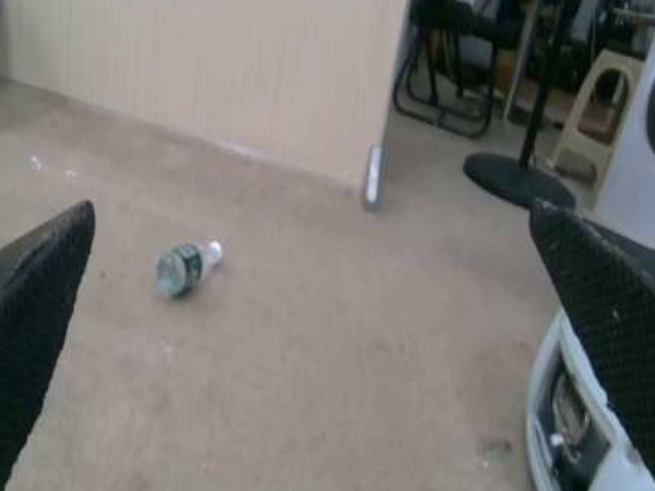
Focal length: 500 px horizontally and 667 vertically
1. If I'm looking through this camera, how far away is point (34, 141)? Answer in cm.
120.0 cm
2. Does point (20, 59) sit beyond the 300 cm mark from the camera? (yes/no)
No
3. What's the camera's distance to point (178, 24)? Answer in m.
1.431 m
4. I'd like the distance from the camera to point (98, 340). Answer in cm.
73.1 cm
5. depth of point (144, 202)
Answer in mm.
1103 mm
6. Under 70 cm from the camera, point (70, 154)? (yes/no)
No
